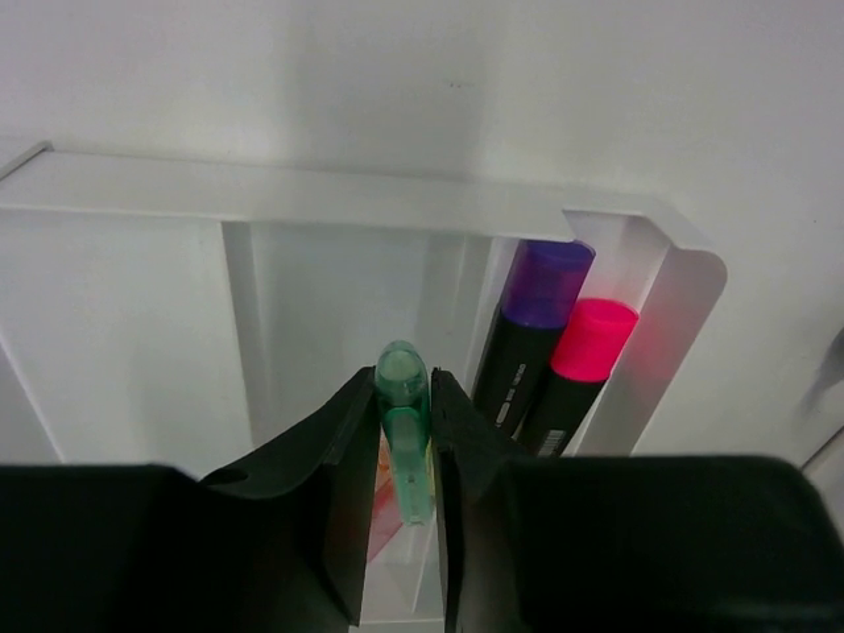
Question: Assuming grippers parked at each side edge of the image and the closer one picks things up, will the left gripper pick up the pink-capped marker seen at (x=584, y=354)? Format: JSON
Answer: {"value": "no"}

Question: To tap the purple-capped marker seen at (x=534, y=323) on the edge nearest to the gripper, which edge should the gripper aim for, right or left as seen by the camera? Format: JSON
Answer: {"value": "left"}

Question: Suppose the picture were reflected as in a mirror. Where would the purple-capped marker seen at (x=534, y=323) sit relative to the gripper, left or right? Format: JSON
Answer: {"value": "left"}

